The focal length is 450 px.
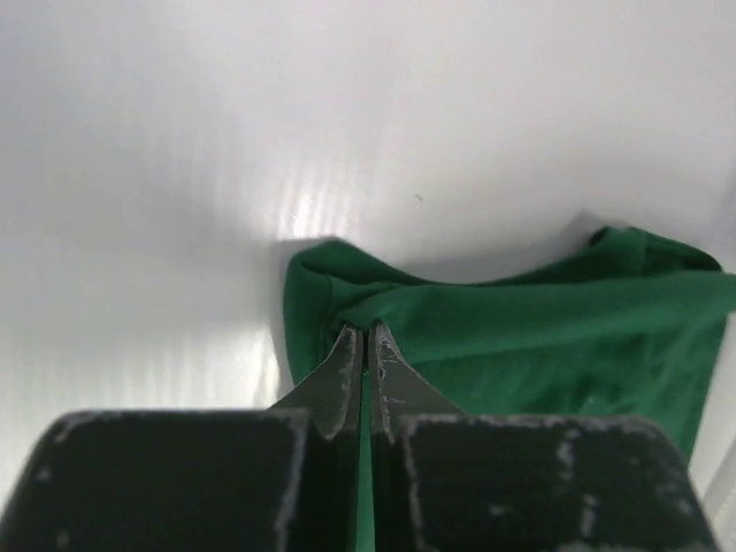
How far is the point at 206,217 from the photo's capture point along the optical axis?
0.12 m

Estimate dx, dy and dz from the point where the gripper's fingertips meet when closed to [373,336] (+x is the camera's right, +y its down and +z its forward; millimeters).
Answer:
(3, 0, -20)

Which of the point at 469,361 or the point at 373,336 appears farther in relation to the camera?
the point at 469,361

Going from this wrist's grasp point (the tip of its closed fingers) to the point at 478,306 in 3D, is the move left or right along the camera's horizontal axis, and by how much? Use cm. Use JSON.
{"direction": "right", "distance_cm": 4.5}

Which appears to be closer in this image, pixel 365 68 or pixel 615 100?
pixel 365 68

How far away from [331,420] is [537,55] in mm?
143

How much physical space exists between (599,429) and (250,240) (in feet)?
0.37

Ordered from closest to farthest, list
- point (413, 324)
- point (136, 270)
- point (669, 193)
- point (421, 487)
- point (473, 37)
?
point (421, 487) → point (136, 270) → point (473, 37) → point (413, 324) → point (669, 193)

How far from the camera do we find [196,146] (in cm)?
11.6

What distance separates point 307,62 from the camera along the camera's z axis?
0.12 metres

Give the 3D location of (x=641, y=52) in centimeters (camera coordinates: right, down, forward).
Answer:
(10.7, -8.7, 17.5)

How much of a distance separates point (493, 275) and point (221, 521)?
0.544 ft

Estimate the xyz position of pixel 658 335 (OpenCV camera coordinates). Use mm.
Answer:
(151, 32, 232)

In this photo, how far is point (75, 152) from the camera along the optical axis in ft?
0.34

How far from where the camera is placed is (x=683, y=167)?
8.41 inches

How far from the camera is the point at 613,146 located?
186 mm

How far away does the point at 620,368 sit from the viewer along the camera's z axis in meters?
0.23

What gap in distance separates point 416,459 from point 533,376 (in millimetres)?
189

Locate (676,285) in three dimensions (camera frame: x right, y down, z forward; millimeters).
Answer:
(154, 6, 221)

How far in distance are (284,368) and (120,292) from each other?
0.06m

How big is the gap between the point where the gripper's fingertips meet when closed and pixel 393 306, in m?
0.01

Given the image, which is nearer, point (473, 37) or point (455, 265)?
point (473, 37)

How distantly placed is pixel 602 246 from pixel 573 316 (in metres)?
0.04

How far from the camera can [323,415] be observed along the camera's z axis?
76 millimetres

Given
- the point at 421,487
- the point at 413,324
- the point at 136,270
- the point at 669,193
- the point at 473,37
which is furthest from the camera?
the point at 669,193

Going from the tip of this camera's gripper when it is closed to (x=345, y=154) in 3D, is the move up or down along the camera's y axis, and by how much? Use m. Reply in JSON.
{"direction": "up", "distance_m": 0.054}

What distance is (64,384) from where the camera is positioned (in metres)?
0.12
